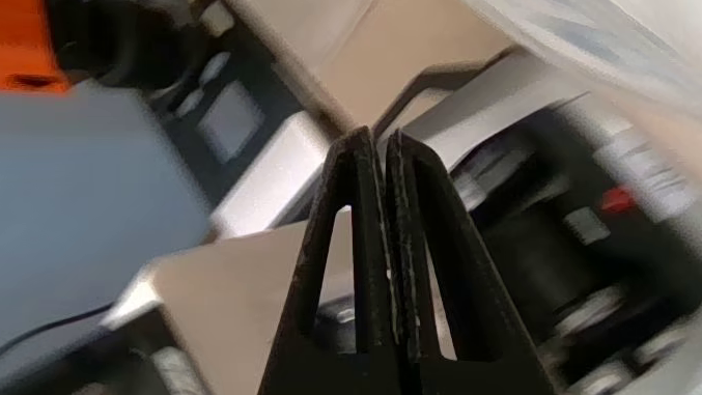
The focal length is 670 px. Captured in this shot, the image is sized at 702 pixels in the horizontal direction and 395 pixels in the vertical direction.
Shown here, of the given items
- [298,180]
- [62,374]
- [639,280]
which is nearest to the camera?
[62,374]

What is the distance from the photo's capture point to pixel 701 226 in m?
0.72

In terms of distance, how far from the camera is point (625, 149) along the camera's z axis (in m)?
0.76

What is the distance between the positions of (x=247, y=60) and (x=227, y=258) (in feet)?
0.88

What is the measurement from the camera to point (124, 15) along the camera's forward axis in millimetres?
545

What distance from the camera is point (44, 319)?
1180 millimetres

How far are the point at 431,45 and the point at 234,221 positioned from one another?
0.69 meters

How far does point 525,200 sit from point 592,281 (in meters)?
0.14

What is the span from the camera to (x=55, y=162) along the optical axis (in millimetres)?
1021

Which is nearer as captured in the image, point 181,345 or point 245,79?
point 181,345

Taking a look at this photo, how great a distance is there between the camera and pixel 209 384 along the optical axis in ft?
1.00

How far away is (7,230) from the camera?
103.0 cm

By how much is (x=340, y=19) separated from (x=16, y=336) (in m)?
0.83

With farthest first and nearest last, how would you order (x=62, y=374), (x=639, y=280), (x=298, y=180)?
(x=639, y=280) → (x=298, y=180) → (x=62, y=374)

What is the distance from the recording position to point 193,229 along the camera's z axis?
1.34 metres

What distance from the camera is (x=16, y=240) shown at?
1052mm

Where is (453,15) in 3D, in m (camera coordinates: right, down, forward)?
(0.175, -0.316, 1.153)

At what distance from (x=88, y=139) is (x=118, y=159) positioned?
78mm

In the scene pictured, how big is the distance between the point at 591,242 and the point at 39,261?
34.07 inches

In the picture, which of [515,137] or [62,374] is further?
[515,137]

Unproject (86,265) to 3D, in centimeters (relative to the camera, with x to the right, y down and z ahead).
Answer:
(-47.6, 12.2, 118.6)

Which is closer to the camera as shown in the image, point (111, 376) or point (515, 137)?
point (111, 376)

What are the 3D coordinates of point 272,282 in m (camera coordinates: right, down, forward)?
(-0.045, 0.048, 0.381)
